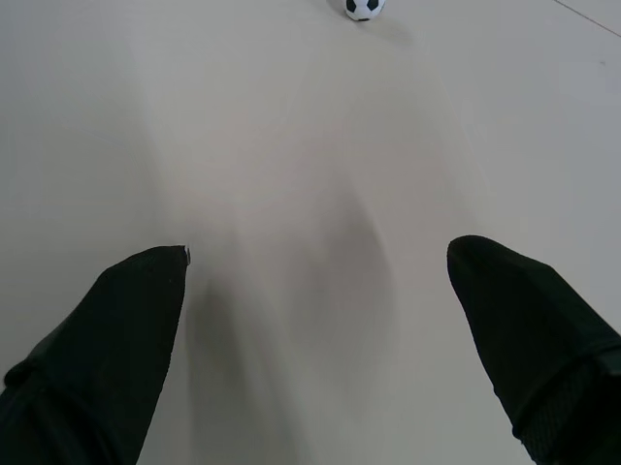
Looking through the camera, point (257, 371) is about 10.9 cm away.
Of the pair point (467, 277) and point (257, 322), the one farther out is point (257, 322).
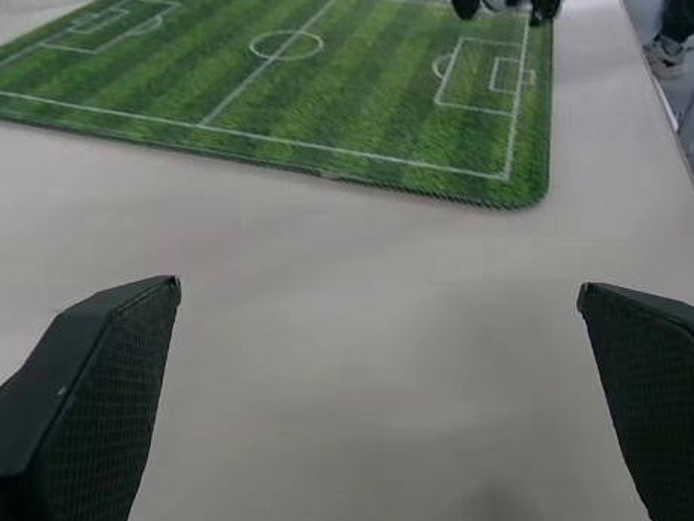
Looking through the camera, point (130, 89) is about 22.7 cm away.
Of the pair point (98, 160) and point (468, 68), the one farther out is point (468, 68).
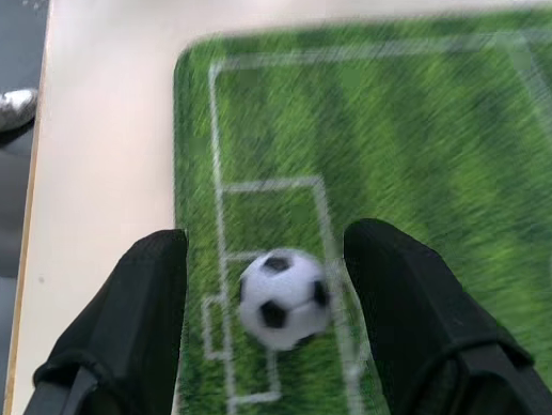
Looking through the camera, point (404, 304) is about 7.1 cm away.
